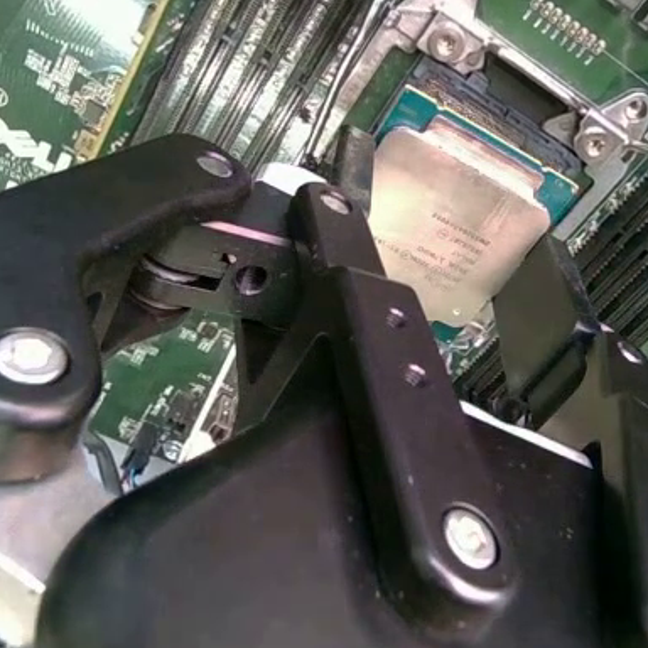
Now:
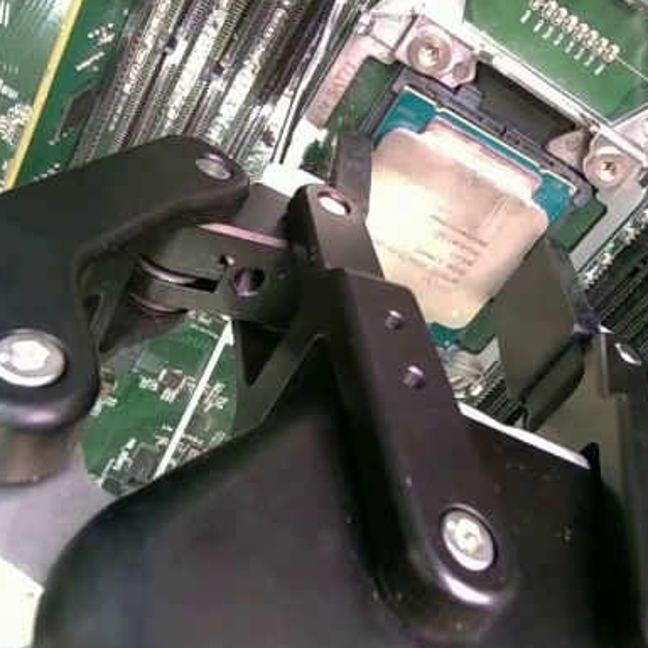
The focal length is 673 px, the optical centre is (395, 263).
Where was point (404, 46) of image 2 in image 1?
[424, 38]
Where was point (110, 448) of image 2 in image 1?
[149, 394]
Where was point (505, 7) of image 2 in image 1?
[510, 6]
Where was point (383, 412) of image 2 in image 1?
on the gripper
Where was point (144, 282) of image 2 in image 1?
on the gripper
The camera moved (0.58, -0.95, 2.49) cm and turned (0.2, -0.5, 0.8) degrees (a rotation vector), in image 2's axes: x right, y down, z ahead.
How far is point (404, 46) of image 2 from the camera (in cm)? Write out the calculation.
Same point in image 1: (424, 38)
Lens distortion: small
Corrected for the turn = (424, 38) rotated by (-0.2, 0.5, -0.8) degrees = (427, 40)
Parallax in x = 427 - 404 = 23 px
Pixels from centre = 427 - 395 = 32 px
Depth = (focal length × move right - pixels from centre × move ahead) / parallax = (673 × 0.58 - 32 × 2.49) / 23 = (390.34 - 79.68) / 23 = 310.66 / 23 = 13.5 cm
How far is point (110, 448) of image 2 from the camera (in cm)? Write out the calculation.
Same point in image 1: (149, 394)
Lens distortion: small
Corrected for the turn = (149, 394) rotated by (-0.2, 0.5, -0.8) degrees = (157, 399)
Parallax in y = 399 - 448 = -49 px
Pixels from centre = 399 - 263 = 136 px
Depth = (focal length × move down - pixels from centre × move ahead) / parallax = (673 × (-0.95) - 136 × 2.49) / (-49) = (-639.35 - 338.64) / (-49) = -977.99 / (-49) = 20.0 cm
